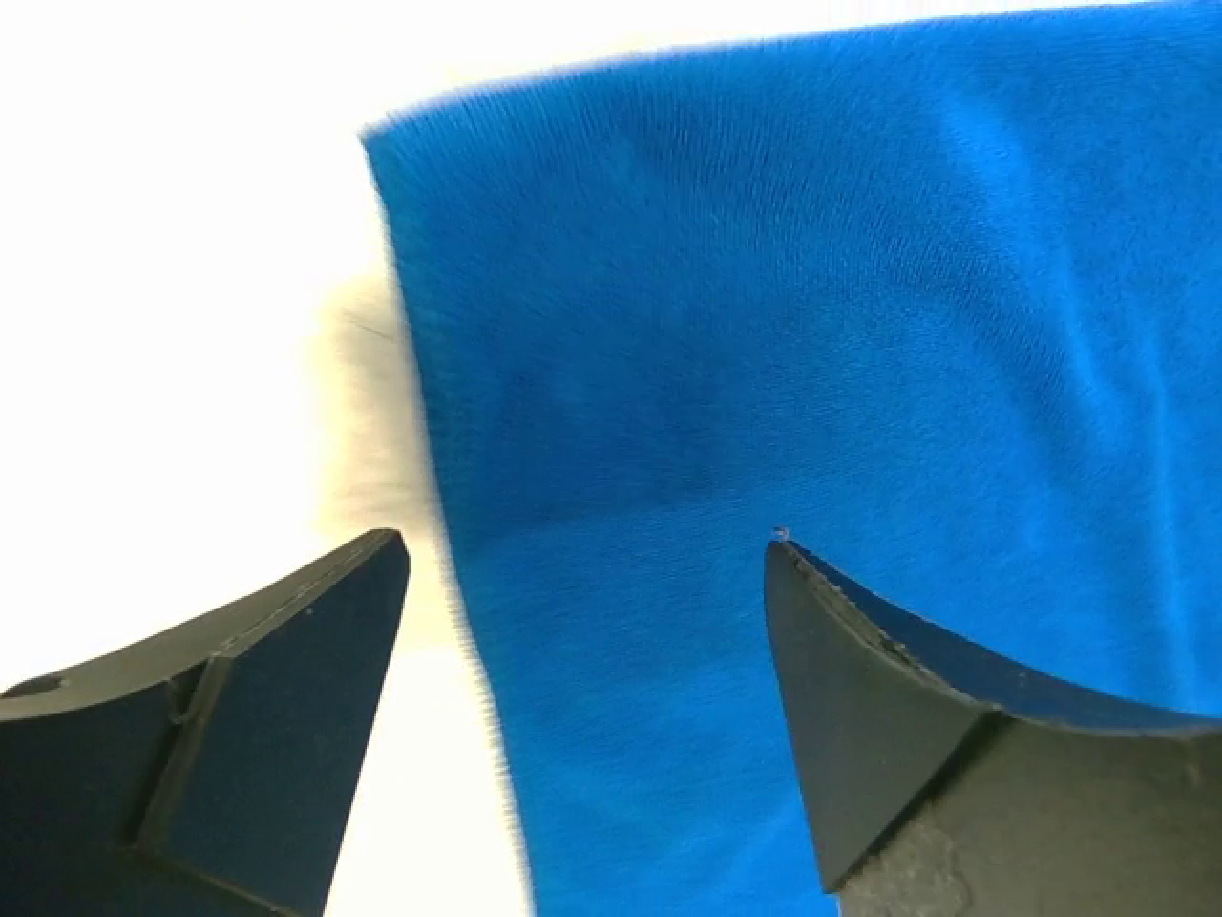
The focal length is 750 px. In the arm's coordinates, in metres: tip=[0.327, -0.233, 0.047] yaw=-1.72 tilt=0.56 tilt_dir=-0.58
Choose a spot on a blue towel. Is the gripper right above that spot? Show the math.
Blue towel: pixel (871, 291)
Where the gripper would land: (555, 493)
Offset right in the image ≈ 0.074 m
Offset up in the image ≈ 0.046 m
Image right, in the arm's axes = (cos(yaw), sin(yaw)) = (cos(-1.72), sin(-1.72)) = (-0.149, -0.989)
Image up, in the arm's axes = (-sin(yaw), cos(yaw)) = (0.989, -0.149)
Move = offset right × image right + offset up × image up = 0.074 × (-0.149, -0.989) + 0.046 × (0.989, -0.149) = (0.034, -0.080) m
Target = tip + move = (0.327, -0.233) + (0.034, -0.080) = (0.361, -0.313) m
Distance to move = √(0.034² + (-0.080)²) = 0.087 m
Lined up (within 0.02 m)? 0.087 ≥ 0.02, so no
